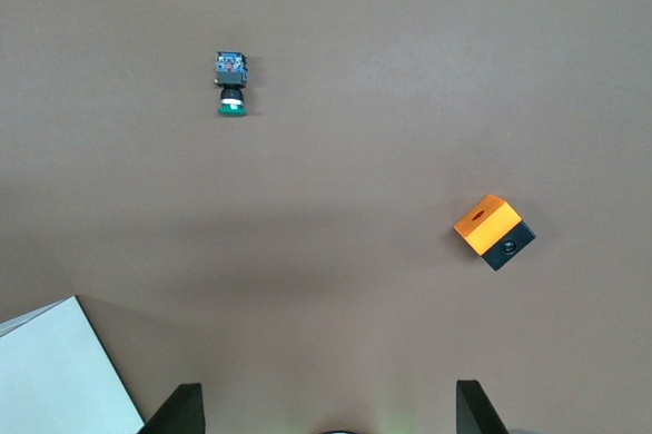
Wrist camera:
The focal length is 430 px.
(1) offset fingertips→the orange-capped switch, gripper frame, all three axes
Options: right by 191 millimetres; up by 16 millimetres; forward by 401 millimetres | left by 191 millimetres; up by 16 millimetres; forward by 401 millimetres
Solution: right by 191 millimetres; up by 16 millimetres; forward by 401 millimetres
